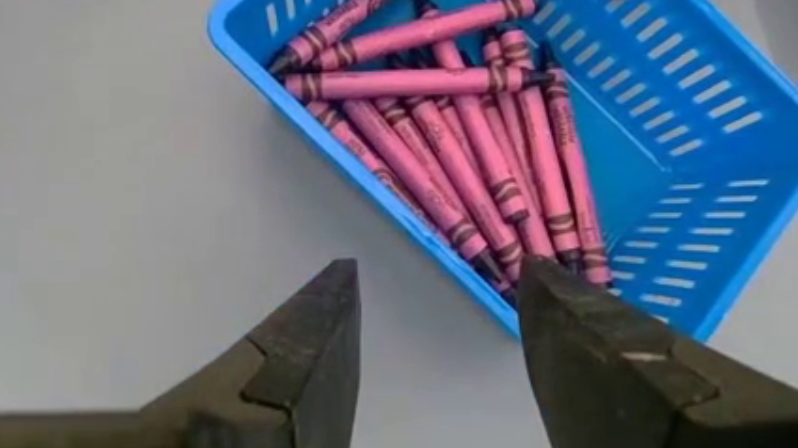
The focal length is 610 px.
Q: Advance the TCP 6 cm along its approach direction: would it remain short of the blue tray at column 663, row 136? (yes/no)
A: yes
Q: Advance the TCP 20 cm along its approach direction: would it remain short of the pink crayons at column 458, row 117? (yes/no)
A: no
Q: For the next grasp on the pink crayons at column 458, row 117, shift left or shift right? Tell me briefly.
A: Right, judging by the image.
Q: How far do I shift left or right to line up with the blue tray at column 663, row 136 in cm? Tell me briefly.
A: It's 9.2 cm to the right.
